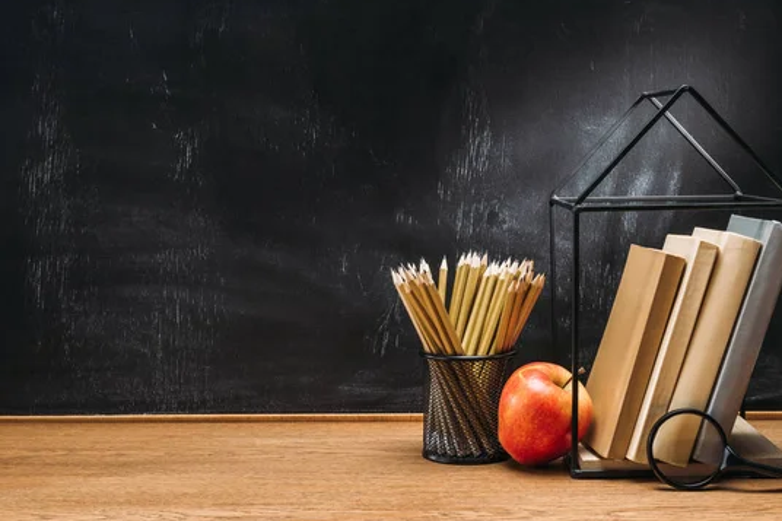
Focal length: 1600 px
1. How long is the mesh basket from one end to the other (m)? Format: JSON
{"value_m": 0.10}
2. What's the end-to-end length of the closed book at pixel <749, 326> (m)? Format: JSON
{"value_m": 0.21}
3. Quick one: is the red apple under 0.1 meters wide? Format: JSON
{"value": true}
